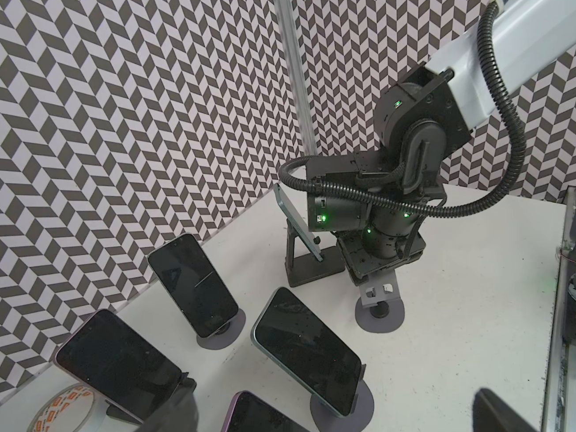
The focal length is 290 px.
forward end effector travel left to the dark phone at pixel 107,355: 8.0 inches
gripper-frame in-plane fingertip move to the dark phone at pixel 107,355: 10.6 inches to the left / 7.9 inches down
